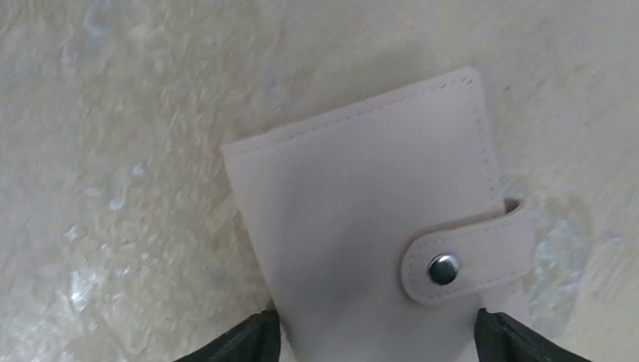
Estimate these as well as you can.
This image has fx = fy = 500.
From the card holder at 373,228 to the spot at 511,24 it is 8.0 centimetres.
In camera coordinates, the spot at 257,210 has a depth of 15.2 centimetres.
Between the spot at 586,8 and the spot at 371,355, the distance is 13.9 centimetres.
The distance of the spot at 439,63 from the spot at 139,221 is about 10.2 centimetres.
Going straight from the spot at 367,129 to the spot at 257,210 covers 4.2 centimetres.
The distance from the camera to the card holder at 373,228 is 15.9 centimetres.
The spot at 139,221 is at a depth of 14.7 centimetres.
